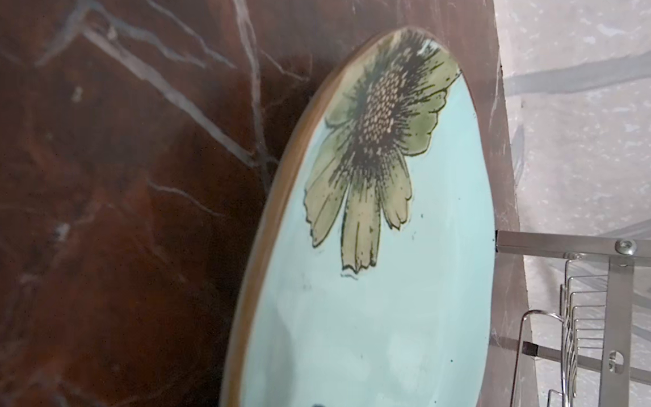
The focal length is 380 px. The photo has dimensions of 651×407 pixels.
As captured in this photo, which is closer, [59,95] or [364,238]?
[59,95]

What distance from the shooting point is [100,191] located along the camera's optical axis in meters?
0.07

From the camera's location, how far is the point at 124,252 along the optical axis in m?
0.07

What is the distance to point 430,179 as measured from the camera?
0.546 ft

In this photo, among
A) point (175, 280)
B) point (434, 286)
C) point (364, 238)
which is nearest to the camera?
point (175, 280)

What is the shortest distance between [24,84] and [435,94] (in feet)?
0.41

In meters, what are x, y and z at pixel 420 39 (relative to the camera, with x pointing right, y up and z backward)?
(0.026, 0.044, -0.115)

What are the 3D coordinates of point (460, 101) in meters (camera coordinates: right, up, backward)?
(0.052, 0.038, -0.162)

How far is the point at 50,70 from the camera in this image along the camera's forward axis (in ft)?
0.20

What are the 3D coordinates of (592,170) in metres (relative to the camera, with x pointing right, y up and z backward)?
(0.258, 0.030, -0.417)

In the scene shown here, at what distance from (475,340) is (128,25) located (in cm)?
20.7

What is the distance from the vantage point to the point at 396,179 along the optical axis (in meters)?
0.14

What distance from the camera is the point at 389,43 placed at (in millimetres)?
100

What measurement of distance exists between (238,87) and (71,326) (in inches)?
2.50

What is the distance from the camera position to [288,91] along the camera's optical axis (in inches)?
4.43

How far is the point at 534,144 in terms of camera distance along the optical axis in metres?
0.42

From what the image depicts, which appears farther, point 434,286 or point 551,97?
point 551,97

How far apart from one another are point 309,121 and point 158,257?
42 millimetres

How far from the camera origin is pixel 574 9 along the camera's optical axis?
1.090 feet

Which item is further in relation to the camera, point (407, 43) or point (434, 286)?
point (434, 286)

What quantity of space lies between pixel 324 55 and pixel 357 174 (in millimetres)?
40

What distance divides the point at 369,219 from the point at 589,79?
0.33 meters

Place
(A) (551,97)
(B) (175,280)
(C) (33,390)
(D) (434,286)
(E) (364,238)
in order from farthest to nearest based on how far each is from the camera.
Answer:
(A) (551,97) → (D) (434,286) → (E) (364,238) → (B) (175,280) → (C) (33,390)
